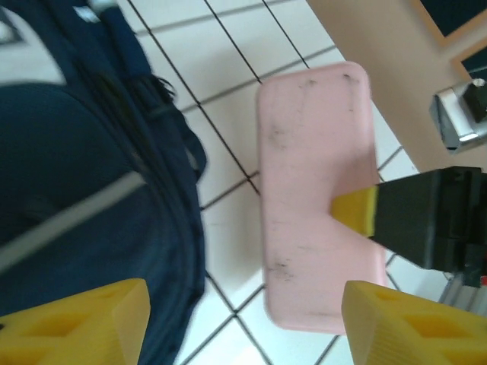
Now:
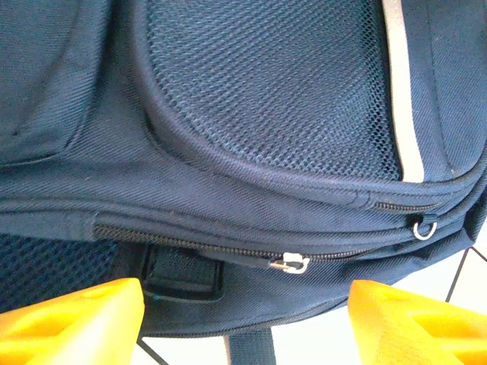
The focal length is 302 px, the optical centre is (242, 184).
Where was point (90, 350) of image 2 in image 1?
on the gripper
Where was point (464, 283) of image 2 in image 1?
[215, 345]
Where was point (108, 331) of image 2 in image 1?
on the gripper
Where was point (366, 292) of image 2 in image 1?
on the gripper
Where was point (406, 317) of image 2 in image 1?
on the gripper
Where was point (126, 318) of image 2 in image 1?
on the gripper
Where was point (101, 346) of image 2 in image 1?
on the gripper
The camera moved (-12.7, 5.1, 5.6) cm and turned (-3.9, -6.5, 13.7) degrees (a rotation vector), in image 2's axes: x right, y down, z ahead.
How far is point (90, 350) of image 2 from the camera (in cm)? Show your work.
Match in image 1: it moves with the camera, so can't triangulate
Estimated depth ≈ 6.5 cm
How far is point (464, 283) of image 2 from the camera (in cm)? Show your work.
Match in image 1: (215, 345)
Lens distortion: small
Without the rotation = (215, 345) rotated by (3.9, 6.5, -13.7) degrees = (285, 318)
Disparity in x = 285 - 464 = -179 px
Pixels from centre = 285 - 242 = 43 px
Depth = (focal length · move right - pixels from centre · move ahead) / disparity = (302 · (-12.7) - 43 · 5.6) / (-179) = (-3835.4 - 240.8) / (-179) = -4076.2 / (-179) = 22.8 cm
